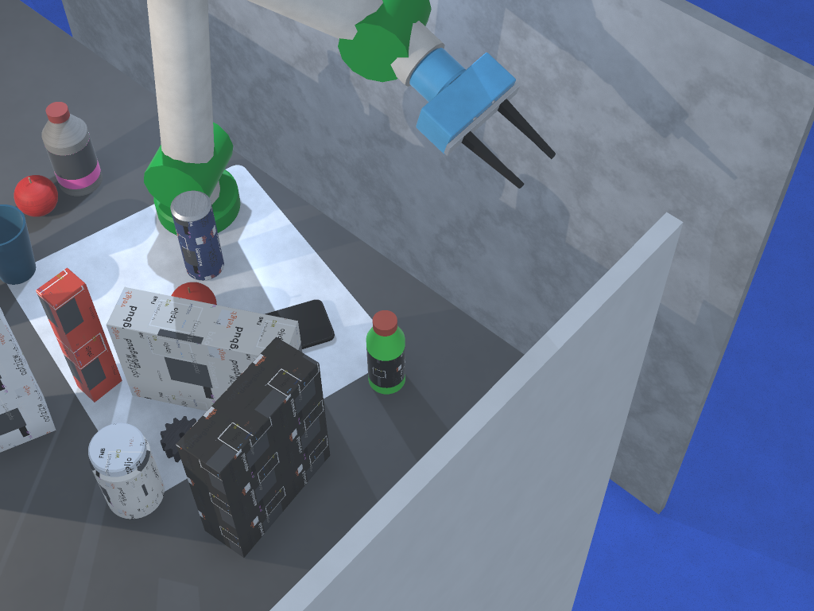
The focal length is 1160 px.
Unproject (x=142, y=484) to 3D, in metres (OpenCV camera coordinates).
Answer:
(-0.305, 0.207, 1.341)

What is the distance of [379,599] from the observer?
107.8 cm

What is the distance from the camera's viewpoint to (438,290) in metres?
2.216

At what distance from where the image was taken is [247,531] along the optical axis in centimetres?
133.6

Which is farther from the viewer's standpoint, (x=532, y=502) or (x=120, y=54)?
(x=120, y=54)

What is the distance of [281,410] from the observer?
1254mm

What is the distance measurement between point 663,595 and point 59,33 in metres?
1.419

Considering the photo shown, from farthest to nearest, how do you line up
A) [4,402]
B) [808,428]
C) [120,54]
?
[120,54] > [808,428] > [4,402]

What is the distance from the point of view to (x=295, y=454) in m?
1.347

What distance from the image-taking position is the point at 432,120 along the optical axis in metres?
1.398

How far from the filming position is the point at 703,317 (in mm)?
1708

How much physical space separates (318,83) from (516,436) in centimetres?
108.3

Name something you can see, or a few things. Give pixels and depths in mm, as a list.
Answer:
- bottle (71, 151): 1630 mm
- box (257, 445): 1243 mm

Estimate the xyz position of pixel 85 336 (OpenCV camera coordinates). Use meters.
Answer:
(-0.387, 0.037, 1.399)

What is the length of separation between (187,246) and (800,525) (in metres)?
1.284

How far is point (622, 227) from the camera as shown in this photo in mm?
1708

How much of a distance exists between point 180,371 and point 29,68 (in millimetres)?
722

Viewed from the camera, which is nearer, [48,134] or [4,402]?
[4,402]
